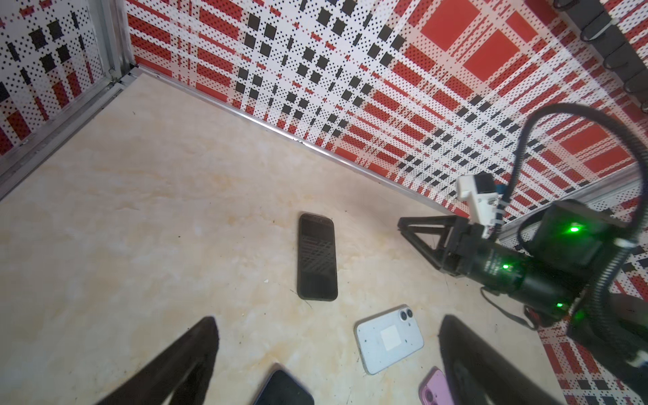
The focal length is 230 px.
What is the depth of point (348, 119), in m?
0.576
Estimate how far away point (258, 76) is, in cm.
49.8
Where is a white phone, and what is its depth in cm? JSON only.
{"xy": [388, 335], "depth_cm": 41.1}
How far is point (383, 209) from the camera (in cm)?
59.2
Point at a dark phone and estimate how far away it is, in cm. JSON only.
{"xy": [282, 391], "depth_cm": 29.3}
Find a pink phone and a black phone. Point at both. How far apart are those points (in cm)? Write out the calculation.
Pink phone: at (435, 391), depth ≈ 40.0 cm
Black phone: at (316, 252), depth ≈ 42.0 cm
Offset in the image plane ≈ 30.7 cm
Depth offset = 42.0 - 40.0 = 2.0 cm
Straight-line distance = √(offset in the image plane² + depth offset²) = √(30.7² + 2.0²) = 30.8 cm
